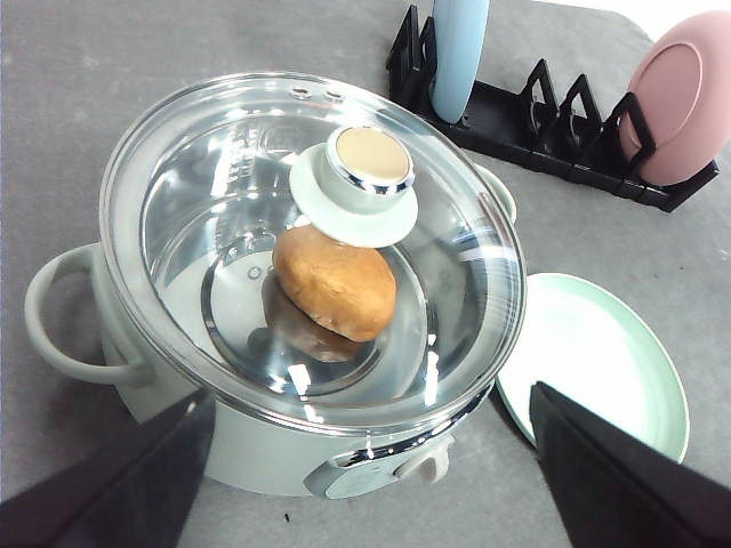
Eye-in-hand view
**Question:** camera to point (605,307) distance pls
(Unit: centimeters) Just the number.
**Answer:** 53.0

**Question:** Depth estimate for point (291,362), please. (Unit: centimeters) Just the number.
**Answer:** 36.1

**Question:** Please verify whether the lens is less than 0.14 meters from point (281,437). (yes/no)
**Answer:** no

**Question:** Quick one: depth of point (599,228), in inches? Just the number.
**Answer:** 24.7

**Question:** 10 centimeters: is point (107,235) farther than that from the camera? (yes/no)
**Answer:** yes

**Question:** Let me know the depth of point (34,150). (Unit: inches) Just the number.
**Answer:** 16.6

